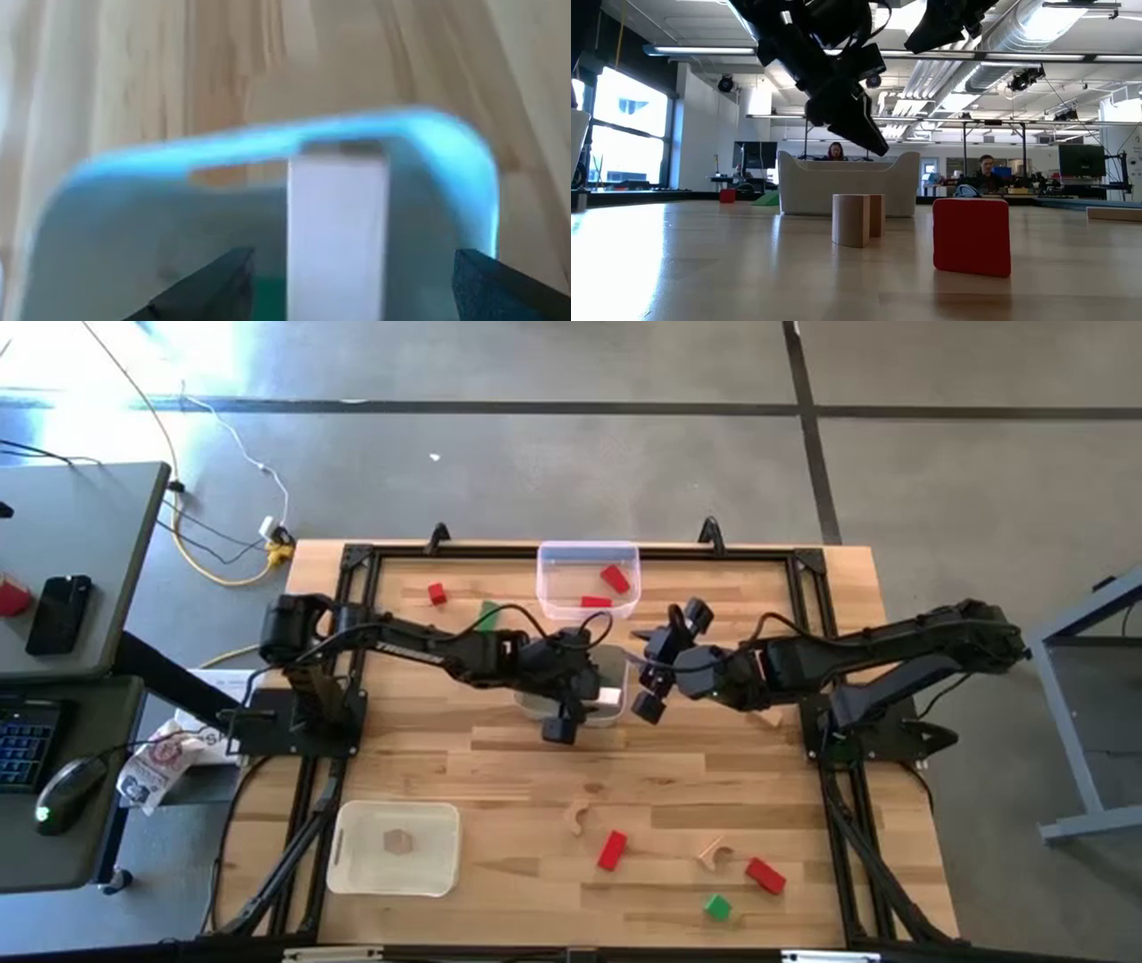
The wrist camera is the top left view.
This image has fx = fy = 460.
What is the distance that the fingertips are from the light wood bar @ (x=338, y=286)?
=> 8 mm
